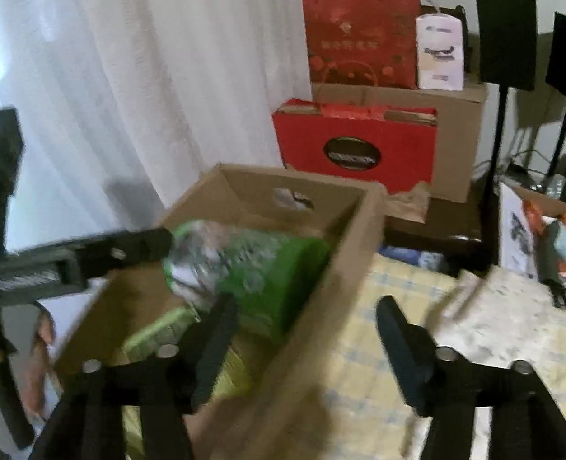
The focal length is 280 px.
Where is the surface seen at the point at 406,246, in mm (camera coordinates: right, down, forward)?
(287, 40, 601)

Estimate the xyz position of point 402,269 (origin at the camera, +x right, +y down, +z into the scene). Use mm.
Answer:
(135, 46, 294)

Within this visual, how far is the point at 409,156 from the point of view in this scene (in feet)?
1.503

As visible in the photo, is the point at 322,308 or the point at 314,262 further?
the point at 314,262

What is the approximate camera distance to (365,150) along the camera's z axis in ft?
1.622

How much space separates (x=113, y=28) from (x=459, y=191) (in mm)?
700

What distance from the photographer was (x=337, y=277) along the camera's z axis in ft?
0.658

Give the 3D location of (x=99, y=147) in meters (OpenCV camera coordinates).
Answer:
(-0.236, -0.101, 0.287)

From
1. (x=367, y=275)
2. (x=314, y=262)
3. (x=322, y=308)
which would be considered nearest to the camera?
(x=322, y=308)

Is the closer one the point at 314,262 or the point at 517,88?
the point at 314,262

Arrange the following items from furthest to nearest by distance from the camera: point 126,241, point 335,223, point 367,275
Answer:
point 335,223, point 367,275, point 126,241

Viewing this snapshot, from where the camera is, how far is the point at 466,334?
19.7 centimetres

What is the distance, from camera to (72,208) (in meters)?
0.335

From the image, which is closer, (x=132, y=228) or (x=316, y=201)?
(x=316, y=201)

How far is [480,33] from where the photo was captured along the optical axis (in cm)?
34.9

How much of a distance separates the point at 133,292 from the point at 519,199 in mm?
758

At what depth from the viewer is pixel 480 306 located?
8.14 inches

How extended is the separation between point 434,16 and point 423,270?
1.552ft

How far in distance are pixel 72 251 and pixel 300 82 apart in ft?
1.858

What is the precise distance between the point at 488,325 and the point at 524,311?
0.077 m

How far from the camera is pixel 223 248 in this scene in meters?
0.238

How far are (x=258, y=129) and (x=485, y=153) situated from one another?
32.09 inches

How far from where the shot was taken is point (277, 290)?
19.9cm
